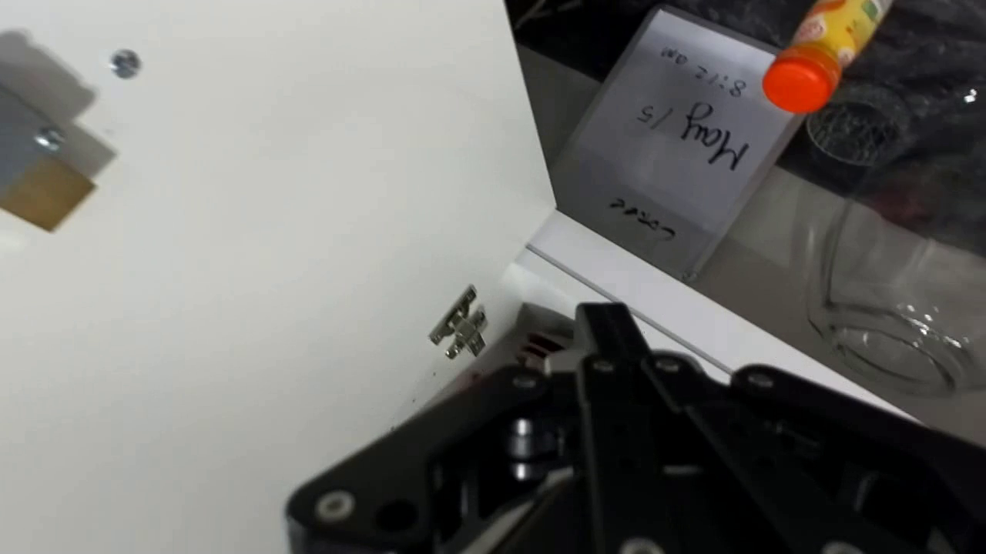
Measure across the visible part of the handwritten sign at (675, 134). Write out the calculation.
Actual size ≈ 28.9 cm
Edges: (602, 87), (756, 187)
Apparent size = √((756 - 602)² + (187 - 87)²) = 184 px
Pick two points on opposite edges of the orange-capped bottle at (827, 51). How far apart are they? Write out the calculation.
Actual size ≈ 6.1 cm
Edges: (797, 31), (847, 65)
Apparent size = √((847 - 797)² + (65 - 31)²) = 60 px
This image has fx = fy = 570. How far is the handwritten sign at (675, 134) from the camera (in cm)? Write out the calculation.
Depth = focal length · actual size / apparent size = 570 · 28.9 / 184 = 89.5 cm
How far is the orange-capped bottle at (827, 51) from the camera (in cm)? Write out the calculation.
Depth = focal length · actual size / apparent size = 570 · 6.1 / 60 = 58.0 cm
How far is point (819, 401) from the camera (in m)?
0.112
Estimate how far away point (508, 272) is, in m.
0.540
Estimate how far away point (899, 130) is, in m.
0.737
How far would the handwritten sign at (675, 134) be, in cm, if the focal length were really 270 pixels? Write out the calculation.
Depth = focal length · actual size / apparent size = 270 · 28.9 / 184 = 42.4 cm
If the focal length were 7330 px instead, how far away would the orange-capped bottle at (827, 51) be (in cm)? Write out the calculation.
Depth = focal length · actual size / apparent size = 7330 · 6.1 / 60 = 745.2 cm
